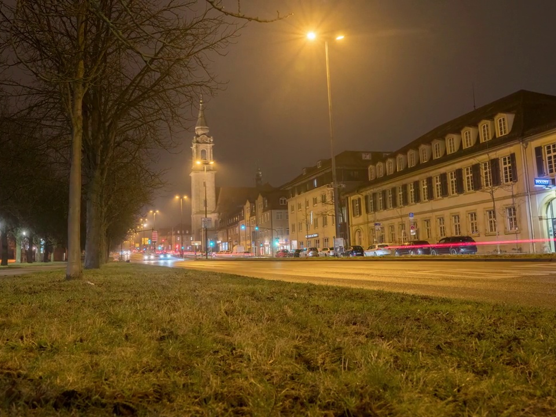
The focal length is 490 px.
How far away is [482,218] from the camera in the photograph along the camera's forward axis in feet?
138

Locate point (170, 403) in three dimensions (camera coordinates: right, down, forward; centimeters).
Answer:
(-58, 106, 262)

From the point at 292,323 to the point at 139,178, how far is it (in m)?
19.1

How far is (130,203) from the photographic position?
39289 mm

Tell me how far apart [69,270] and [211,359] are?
1058cm

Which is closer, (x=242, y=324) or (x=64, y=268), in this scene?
(x=242, y=324)

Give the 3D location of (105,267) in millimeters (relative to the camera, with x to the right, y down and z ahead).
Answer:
(-9199, 3130, 25617)

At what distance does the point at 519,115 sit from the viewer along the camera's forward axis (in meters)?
38.8

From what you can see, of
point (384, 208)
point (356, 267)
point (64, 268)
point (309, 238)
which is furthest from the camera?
point (309, 238)

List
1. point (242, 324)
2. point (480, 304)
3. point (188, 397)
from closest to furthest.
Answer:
point (188, 397) → point (242, 324) → point (480, 304)

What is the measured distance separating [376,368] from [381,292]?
5.51 m

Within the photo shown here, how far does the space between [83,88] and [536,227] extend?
110ft

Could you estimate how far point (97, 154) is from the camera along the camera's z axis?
58.5 ft

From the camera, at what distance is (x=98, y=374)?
9.92ft

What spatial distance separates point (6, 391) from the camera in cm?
264

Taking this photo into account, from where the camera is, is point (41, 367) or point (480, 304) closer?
point (41, 367)

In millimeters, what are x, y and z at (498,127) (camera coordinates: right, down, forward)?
(17864, -6592, 40635)

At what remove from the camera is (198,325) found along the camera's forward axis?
15.4 feet

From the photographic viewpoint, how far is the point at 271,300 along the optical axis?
7184 mm

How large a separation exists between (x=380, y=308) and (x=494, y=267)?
13.7 meters

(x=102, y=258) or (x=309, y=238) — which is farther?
(x=309, y=238)

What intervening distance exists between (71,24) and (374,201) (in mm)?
49952

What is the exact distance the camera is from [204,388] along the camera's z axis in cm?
282
